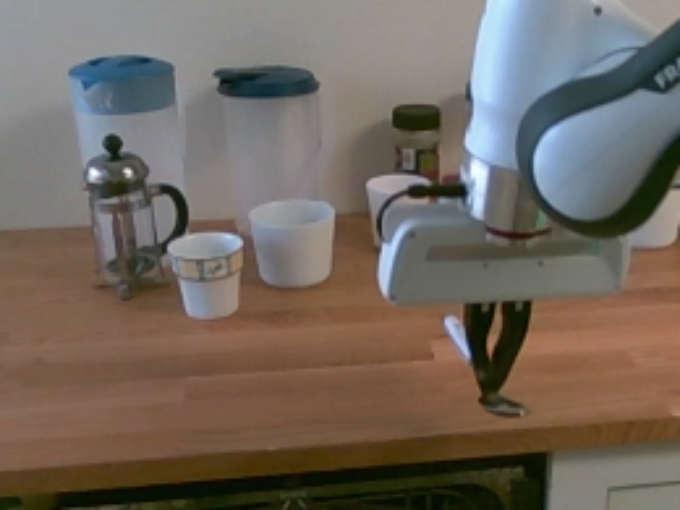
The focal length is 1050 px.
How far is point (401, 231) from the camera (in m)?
0.776
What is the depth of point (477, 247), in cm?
79.9
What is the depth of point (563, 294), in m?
0.837
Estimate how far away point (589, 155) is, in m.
0.610
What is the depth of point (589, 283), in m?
0.836
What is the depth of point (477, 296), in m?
0.822
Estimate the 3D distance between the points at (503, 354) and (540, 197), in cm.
25.0
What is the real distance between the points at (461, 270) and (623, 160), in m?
0.223
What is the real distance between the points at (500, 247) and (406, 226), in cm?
7.8
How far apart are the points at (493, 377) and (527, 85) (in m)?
0.271
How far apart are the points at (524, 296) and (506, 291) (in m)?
0.017
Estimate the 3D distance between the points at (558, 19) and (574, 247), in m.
0.194
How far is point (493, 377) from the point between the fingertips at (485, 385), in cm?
2.0
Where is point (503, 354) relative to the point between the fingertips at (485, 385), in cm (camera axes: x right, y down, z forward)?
1.3, -2.7, -3.1
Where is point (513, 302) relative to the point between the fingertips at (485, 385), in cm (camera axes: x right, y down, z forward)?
2.0, -7.0, -5.9
